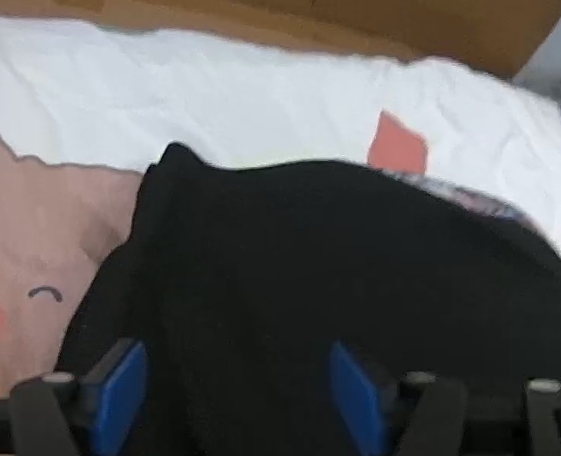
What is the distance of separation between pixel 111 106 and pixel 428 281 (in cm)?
19.9

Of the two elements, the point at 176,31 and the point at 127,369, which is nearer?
the point at 127,369

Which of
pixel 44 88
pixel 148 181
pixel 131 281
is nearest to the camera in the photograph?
pixel 131 281

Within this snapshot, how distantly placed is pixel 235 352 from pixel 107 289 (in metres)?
0.058

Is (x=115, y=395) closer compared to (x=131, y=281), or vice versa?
(x=115, y=395)

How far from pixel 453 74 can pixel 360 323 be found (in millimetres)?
305

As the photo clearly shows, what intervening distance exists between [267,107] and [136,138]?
10.0 cm

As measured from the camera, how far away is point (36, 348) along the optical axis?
220 millimetres

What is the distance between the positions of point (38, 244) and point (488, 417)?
0.712 ft

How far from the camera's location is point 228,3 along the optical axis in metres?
0.464

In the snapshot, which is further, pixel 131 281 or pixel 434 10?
pixel 434 10

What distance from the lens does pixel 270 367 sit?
0.222 m

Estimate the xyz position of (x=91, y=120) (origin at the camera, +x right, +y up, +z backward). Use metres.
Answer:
(-0.105, 0.060, -0.302)

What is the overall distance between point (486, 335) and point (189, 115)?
207 mm

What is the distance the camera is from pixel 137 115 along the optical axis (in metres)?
0.316

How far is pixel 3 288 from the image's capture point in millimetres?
228

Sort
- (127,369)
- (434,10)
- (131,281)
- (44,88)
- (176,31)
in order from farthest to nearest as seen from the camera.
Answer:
(434,10) > (176,31) > (44,88) > (131,281) > (127,369)

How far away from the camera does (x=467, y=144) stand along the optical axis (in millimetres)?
430

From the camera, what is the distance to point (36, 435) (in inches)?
3.04

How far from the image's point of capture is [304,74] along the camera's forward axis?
40.4cm

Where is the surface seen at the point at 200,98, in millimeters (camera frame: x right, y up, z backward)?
(-49, 81, -347)

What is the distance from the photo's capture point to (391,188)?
0.858 ft

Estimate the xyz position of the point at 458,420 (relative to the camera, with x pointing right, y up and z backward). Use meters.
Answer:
(0.029, -0.031, -0.085)
